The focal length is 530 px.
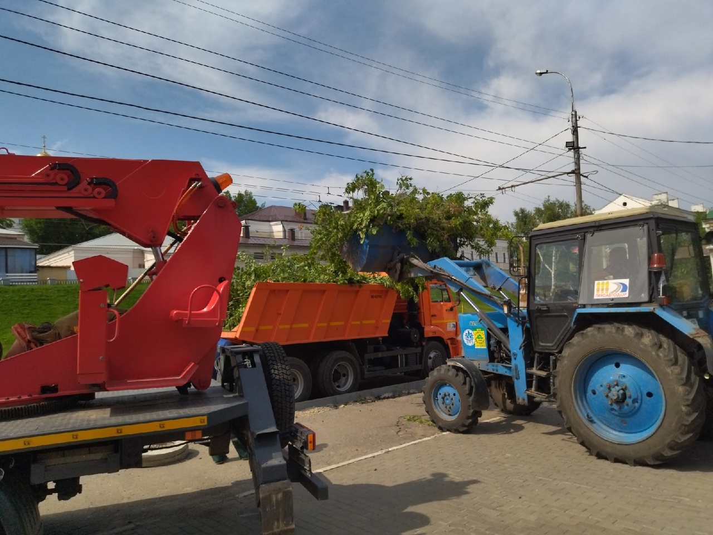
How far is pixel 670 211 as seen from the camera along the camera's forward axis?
6059 mm

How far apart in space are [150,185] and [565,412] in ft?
16.0

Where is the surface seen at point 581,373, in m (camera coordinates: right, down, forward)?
(2.50, 1.17, 5.95)

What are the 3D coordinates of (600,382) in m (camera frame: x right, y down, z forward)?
(2.65, 1.24, 5.81)

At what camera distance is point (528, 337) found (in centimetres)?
691

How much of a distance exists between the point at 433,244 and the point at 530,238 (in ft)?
6.24

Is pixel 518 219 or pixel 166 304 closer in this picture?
pixel 166 304

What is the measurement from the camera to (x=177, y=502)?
5.26m

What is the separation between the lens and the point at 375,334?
11070mm

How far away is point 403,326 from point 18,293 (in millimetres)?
20163

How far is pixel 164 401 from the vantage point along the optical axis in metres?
4.29

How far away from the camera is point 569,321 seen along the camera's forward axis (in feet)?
20.9

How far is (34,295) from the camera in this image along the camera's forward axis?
24047mm

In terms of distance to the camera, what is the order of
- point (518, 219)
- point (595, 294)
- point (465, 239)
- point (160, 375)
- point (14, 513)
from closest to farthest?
point (14, 513) → point (160, 375) → point (595, 294) → point (465, 239) → point (518, 219)

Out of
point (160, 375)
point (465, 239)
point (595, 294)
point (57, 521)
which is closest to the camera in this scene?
point (160, 375)

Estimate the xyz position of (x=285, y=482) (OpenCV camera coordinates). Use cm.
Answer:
(-49, 148, 368)

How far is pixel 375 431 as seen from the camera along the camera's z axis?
777 centimetres

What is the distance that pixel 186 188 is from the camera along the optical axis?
4383 millimetres

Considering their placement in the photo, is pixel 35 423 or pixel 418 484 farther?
pixel 418 484

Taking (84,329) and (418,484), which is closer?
(84,329)

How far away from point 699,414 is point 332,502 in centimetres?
359

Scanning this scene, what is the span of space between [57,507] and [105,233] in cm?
3845

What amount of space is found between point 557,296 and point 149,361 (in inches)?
187
